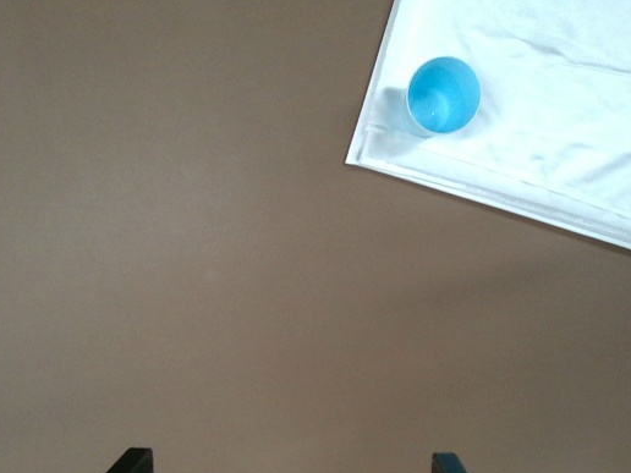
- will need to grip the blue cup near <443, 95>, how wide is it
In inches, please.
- 3.2 in
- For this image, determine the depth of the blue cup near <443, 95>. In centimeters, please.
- 54.7 cm
